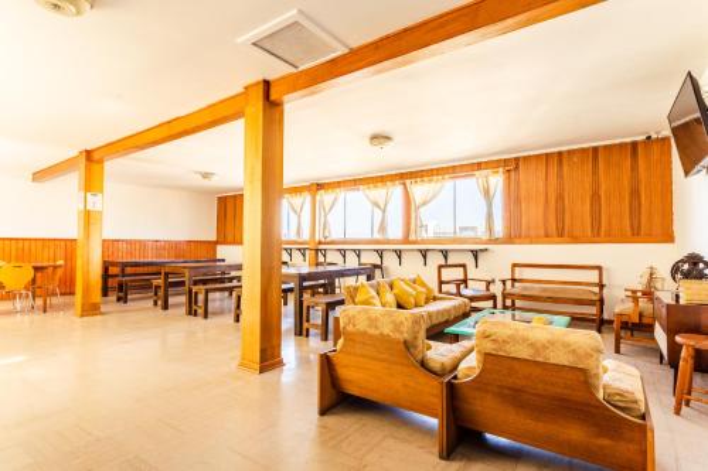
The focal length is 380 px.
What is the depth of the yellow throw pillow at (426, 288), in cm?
491.0
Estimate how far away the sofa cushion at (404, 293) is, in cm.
438.3
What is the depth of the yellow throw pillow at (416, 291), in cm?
463.3
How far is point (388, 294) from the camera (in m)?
4.18
